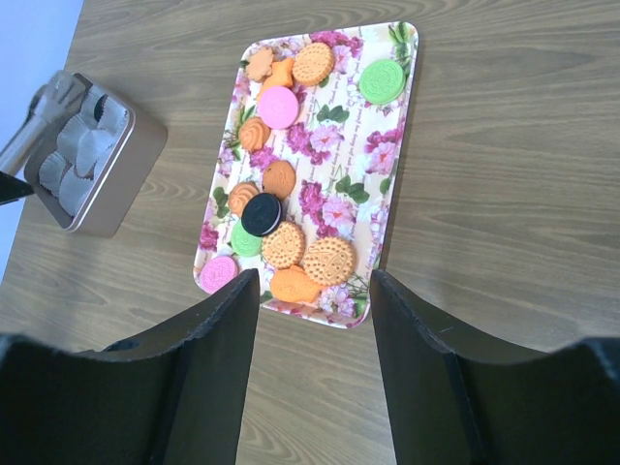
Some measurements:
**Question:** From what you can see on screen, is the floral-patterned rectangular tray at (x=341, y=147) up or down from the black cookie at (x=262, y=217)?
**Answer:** up

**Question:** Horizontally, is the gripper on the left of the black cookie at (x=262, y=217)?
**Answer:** no

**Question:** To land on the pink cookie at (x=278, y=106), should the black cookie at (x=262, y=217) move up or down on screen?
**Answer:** up

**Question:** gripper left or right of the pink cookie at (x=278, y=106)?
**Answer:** right

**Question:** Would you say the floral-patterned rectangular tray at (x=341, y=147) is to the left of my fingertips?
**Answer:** no

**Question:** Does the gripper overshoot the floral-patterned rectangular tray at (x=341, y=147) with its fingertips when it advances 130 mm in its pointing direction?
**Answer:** no

